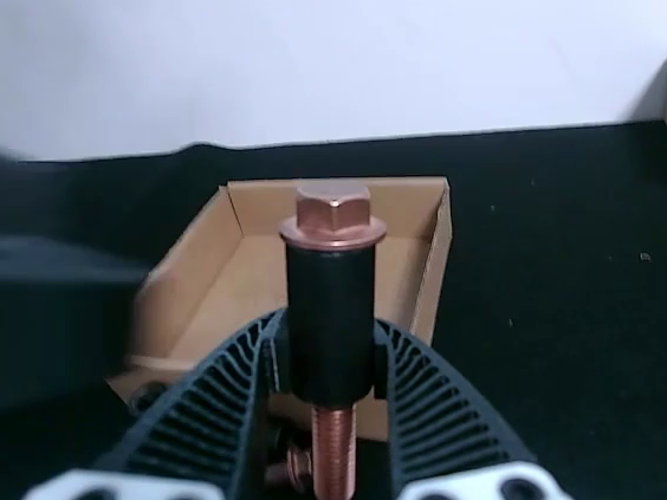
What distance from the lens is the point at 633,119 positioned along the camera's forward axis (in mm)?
413

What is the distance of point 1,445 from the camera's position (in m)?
0.298

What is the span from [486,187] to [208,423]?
33.3 cm

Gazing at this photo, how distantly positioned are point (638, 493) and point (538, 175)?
241 millimetres

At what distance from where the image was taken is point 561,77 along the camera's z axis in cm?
41.1

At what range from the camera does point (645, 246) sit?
0.301 metres

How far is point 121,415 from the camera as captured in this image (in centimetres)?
29.5

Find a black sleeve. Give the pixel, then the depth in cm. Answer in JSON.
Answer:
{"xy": [326, 296], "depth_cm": 11.2}

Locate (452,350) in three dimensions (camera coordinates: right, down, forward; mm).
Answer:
(62, 52, 275)

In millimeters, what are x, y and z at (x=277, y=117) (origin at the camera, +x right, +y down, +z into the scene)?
(-54, -127, 515)

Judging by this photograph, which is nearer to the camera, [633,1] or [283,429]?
[283,429]

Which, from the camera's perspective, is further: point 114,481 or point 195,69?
point 195,69

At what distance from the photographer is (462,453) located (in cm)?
8.7

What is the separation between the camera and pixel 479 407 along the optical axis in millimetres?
95

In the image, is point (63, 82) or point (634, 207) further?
point (63, 82)

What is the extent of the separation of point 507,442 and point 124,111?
564mm

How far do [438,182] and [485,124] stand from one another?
15.2 cm

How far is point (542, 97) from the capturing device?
425 mm

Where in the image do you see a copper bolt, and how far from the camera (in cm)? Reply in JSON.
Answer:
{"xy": [331, 222], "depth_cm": 11.0}
